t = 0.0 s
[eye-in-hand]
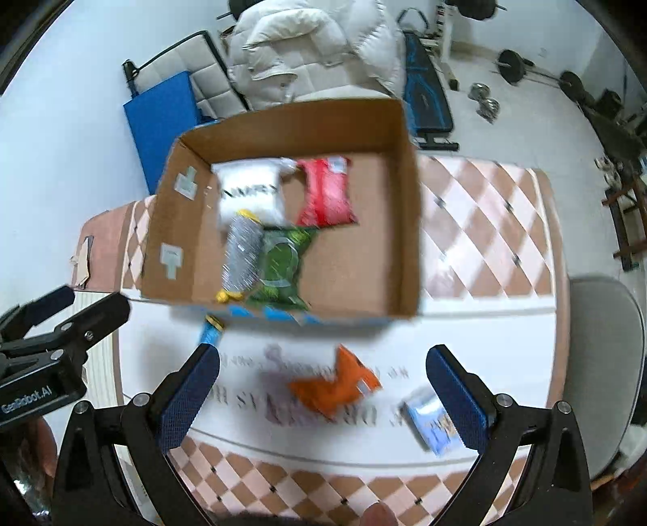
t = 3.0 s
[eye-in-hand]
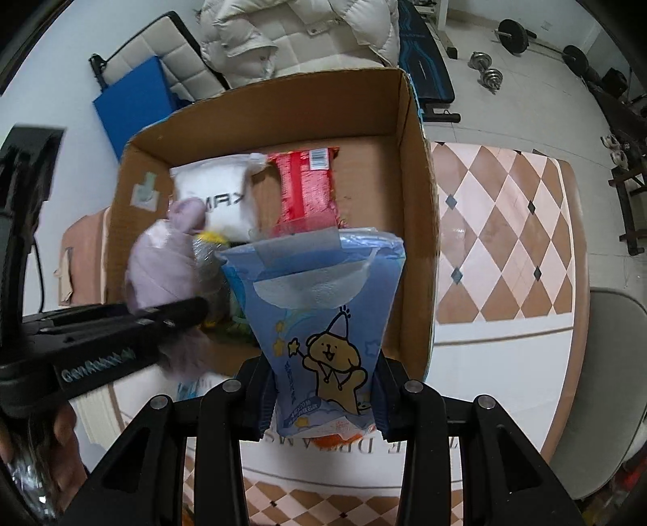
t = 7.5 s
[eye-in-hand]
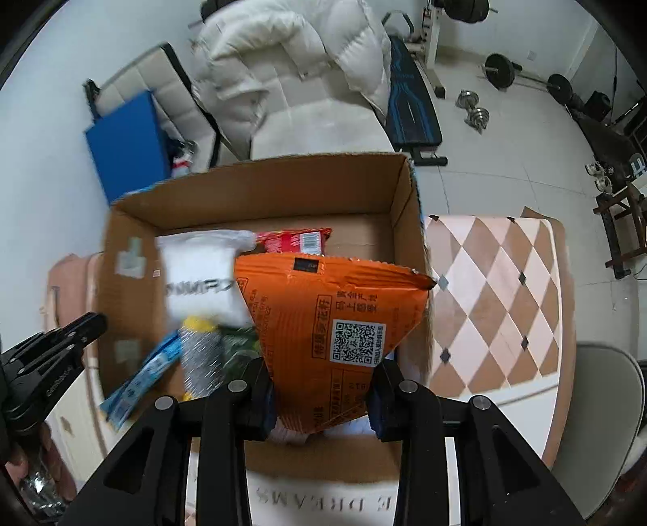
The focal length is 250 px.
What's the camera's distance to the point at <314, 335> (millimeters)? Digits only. 81
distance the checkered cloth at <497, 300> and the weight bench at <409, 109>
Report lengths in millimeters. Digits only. 1085
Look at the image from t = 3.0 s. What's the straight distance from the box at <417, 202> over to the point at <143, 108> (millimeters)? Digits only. 866
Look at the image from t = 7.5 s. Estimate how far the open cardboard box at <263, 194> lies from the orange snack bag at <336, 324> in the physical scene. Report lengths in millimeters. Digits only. 186
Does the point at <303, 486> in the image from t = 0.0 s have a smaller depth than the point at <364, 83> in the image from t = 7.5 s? yes
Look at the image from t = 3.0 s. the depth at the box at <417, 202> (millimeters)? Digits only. 182
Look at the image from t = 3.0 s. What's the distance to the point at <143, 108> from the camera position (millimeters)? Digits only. 509
